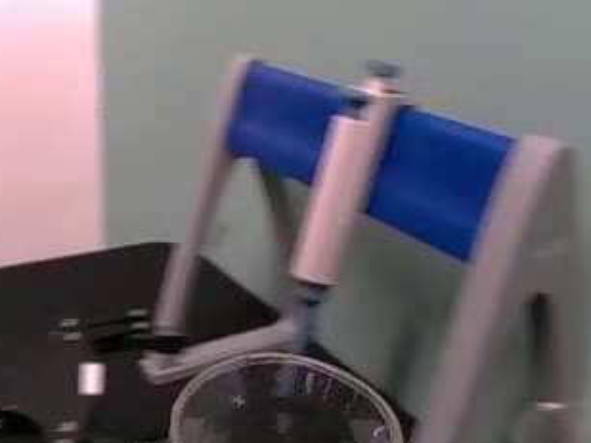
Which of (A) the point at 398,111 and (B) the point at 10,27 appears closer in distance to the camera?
(A) the point at 398,111

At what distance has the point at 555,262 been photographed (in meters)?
0.398

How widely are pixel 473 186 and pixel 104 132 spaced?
32.28 inches

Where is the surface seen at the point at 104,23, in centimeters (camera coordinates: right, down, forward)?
(-27.4, -28.3, 105.6)

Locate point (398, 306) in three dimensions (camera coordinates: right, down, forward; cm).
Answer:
(8.4, 7.0, 62.5)

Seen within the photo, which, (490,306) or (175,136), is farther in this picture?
(175,136)

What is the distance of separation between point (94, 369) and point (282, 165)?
198 mm

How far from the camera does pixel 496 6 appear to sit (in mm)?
494

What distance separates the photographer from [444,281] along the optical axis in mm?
578

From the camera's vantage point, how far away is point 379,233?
633 millimetres

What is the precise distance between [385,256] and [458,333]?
0.778 ft

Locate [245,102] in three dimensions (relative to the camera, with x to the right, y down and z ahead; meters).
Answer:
(-0.038, -0.091, 0.573)

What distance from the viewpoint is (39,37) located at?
40.61 inches

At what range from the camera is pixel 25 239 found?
1.125 metres

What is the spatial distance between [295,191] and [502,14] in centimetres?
22.9

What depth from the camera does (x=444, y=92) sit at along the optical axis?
1.784 ft

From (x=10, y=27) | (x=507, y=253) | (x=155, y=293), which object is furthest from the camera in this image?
(x=10, y=27)

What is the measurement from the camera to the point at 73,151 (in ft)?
3.668

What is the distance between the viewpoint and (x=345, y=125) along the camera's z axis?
1.444 ft

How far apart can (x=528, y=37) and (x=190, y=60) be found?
0.467m

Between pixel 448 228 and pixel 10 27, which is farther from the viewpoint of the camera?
pixel 10 27

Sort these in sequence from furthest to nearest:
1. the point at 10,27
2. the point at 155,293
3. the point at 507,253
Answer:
1. the point at 10,27
2. the point at 155,293
3. the point at 507,253

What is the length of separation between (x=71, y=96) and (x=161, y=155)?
0.223 metres
